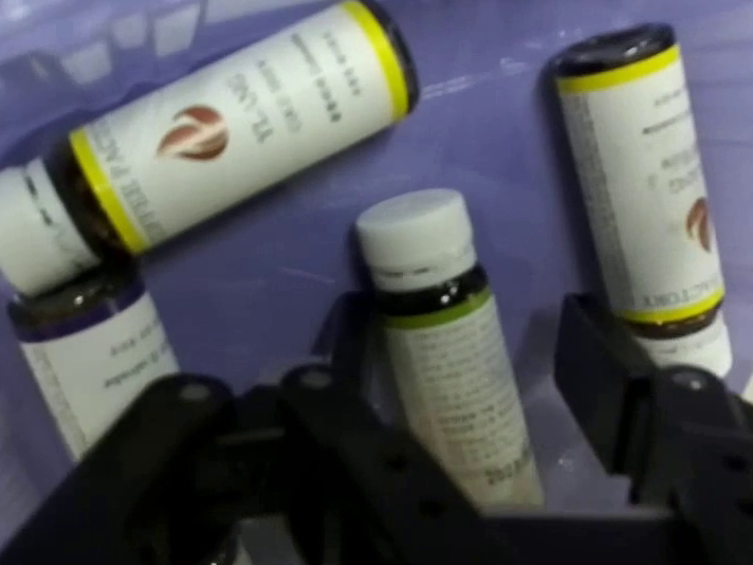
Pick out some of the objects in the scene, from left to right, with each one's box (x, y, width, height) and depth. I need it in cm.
1. small labeled bottle: [356, 189, 188, 319], 15.1 cm
2. small labeled bottle: [552, 24, 181, 353], 15.6 cm

